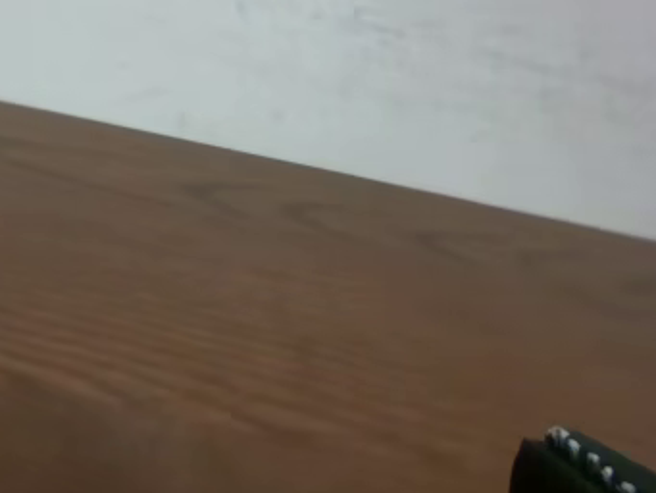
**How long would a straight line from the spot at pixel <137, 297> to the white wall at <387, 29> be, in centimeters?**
33.4 cm

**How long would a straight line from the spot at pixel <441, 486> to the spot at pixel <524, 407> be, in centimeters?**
9.8 cm

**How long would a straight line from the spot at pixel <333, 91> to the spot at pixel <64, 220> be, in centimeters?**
27.8 cm

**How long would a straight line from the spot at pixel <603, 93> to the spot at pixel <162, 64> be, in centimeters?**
40.2 cm

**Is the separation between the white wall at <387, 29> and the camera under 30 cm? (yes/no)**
No

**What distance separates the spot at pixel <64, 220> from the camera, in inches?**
17.0 in

